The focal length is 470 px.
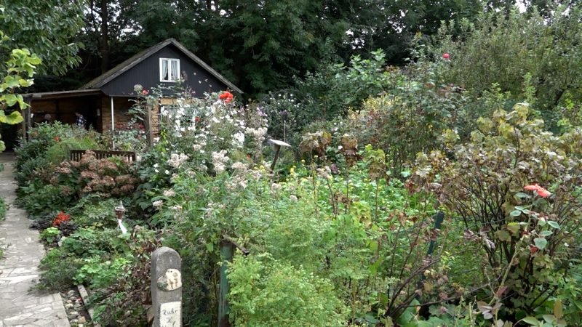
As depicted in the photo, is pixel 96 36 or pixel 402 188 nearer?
pixel 402 188

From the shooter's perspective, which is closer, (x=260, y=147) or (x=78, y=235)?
(x=260, y=147)

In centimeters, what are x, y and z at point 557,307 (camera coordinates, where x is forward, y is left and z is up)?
(242, -136, -74)

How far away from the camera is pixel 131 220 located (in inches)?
266

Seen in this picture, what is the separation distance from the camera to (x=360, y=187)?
496 cm

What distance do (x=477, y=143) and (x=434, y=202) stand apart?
0.57 metres

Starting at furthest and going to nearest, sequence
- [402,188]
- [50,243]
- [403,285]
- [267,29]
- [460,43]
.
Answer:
[267,29] > [460,43] > [50,243] > [402,188] > [403,285]

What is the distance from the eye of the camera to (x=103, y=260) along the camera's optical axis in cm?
531

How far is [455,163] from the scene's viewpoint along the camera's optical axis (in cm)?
352

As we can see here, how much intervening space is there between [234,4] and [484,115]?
19222 millimetres

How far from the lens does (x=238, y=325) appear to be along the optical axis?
2469 mm

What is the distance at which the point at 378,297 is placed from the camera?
123 inches

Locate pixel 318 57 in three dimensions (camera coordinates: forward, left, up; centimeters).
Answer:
(2423, -140, 543)

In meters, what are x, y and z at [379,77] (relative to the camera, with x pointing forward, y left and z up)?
(12.76, -2.39, 2.33)

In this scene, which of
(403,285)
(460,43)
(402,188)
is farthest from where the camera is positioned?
(460,43)

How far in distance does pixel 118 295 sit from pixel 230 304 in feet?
4.65

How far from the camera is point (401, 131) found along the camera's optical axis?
5918 mm

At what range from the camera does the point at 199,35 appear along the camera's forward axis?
24531 mm

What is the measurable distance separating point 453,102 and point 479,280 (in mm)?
3314

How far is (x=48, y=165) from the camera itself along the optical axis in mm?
9938

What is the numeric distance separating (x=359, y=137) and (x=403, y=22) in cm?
2075

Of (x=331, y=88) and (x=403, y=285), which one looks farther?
(x=331, y=88)

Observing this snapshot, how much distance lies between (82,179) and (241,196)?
5.97 m
